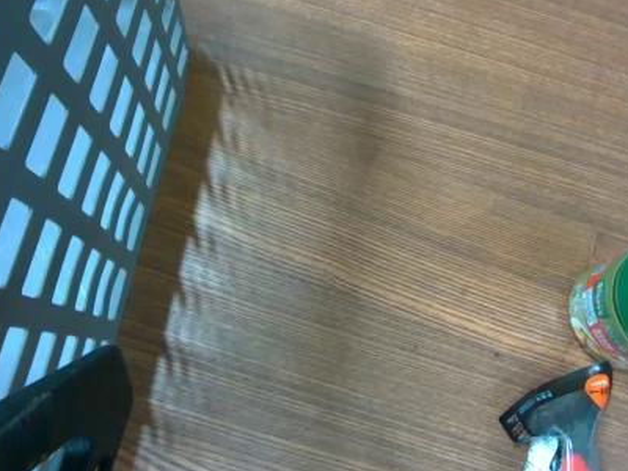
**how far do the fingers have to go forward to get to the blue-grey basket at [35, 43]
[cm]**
8.6 cm

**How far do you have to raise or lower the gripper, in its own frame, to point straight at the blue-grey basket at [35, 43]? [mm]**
Up: 46 mm

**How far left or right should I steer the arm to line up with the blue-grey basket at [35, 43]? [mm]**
Left: 106 mm

